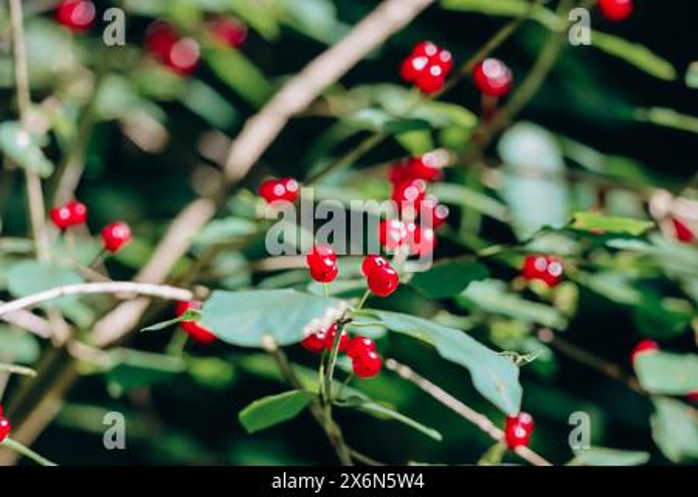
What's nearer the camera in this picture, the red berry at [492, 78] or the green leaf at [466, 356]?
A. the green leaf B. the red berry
A.

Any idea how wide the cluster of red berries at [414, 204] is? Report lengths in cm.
1.5 cm

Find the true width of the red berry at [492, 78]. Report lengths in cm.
1.0 cm

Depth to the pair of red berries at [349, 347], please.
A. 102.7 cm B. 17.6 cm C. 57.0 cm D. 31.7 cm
D.

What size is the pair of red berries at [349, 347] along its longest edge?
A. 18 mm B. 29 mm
A.

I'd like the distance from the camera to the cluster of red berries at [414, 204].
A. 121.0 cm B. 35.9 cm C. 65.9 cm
B.

